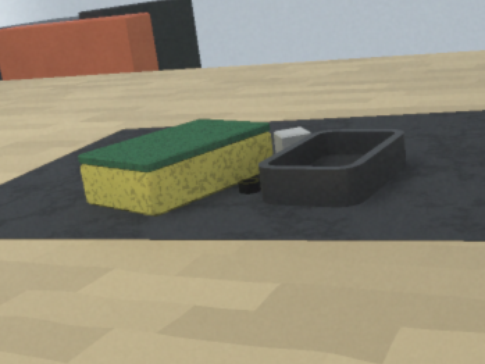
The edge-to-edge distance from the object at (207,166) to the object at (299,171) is 24 millimeters.
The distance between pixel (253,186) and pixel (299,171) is 50 millimeters.
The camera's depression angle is 15 deg.
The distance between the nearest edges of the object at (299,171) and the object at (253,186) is 9 millimeters.
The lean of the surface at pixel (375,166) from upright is 1 deg.
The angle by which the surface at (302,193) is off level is 90 deg.
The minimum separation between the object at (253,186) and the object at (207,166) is 11 millimeters.
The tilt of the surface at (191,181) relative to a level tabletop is 90 deg.
